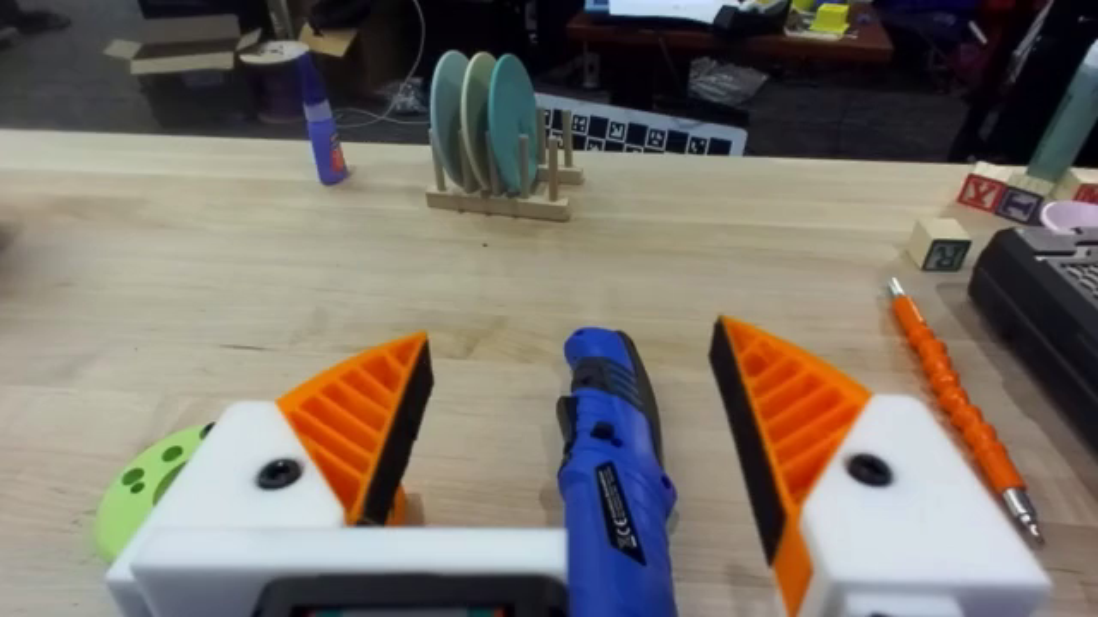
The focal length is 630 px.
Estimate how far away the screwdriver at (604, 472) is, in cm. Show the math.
Real size ≈ 5.1 cm
Endpoints: (558, 472), (664, 472)
Size in pixels = 664 - 558 = 106 px
Depth = focal length · real size / size in pixels = 630 · 5.1 / 106 = 30.3 cm
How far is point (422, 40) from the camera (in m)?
3.120
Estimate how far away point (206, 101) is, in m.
2.976
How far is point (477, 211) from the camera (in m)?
0.555
